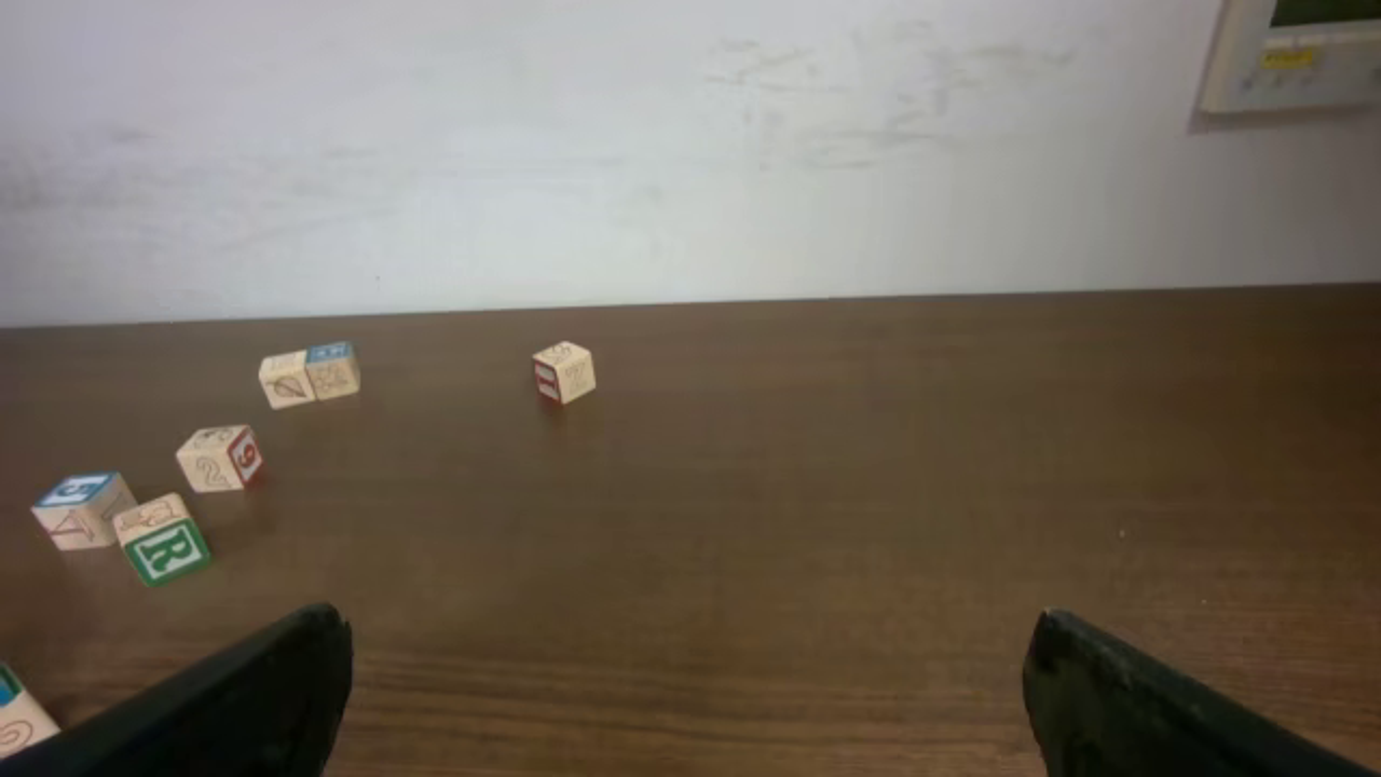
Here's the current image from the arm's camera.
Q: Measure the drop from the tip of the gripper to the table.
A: 172 mm
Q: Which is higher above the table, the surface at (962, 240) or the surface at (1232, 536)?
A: The surface at (962, 240)
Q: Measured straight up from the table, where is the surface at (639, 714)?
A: 0 mm
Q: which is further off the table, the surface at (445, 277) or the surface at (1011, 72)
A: The surface at (1011, 72)
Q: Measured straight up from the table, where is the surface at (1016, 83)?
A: 173 mm
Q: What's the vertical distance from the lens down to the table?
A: 249 mm
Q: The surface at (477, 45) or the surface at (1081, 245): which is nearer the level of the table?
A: The surface at (1081, 245)
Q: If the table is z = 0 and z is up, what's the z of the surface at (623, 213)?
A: 84 mm
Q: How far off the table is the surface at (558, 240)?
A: 63 mm
